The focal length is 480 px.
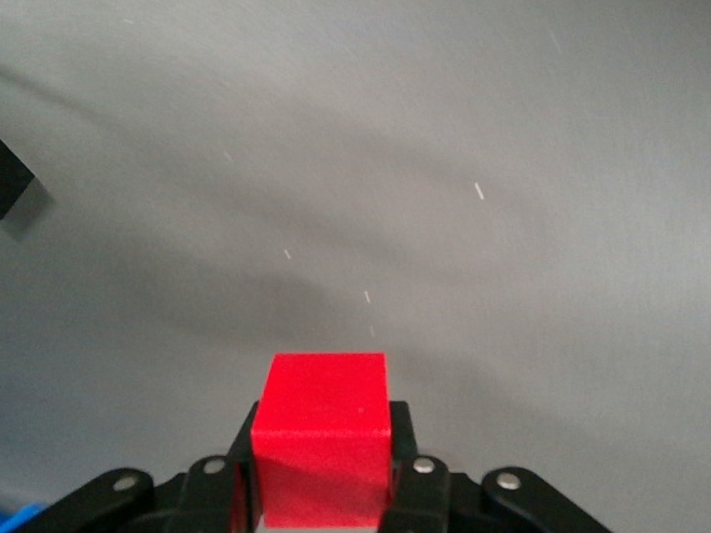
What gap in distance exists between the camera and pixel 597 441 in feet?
0.745

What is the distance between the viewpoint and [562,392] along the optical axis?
22.4cm

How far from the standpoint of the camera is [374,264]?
224 millimetres

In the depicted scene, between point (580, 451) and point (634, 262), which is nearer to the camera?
point (634, 262)

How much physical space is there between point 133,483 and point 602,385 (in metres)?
0.198

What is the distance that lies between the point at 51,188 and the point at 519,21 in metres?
0.234

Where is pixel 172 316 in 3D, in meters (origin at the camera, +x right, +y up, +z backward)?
(-0.095, -0.026, -0.250)

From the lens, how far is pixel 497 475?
11.3cm

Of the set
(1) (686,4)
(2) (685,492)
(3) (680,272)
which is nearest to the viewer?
(1) (686,4)

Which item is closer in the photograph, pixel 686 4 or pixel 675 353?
pixel 686 4

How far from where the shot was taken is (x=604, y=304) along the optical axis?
21.1 cm

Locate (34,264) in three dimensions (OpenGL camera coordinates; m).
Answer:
(-0.173, 0.001, -0.256)

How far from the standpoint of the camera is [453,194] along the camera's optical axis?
21.1 cm

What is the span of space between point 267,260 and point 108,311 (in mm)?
96

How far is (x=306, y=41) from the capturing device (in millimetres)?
206

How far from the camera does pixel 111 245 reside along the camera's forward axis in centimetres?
24.6

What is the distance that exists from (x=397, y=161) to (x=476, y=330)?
0.280ft

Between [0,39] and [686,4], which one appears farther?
[0,39]

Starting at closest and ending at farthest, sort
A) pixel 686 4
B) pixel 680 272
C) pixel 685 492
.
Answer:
pixel 686 4, pixel 680 272, pixel 685 492

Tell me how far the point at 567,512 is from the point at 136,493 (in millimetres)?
93

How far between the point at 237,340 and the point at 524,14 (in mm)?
196

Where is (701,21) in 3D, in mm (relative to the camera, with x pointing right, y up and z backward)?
(129, 91, -179)

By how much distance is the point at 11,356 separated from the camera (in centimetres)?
27.3
